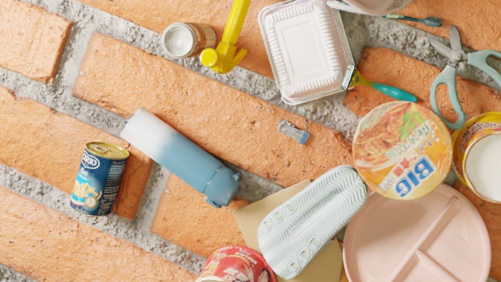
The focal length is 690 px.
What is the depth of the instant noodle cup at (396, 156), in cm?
108.8
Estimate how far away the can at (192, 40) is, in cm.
113.6
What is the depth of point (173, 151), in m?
1.139
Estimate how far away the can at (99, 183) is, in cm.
119.5
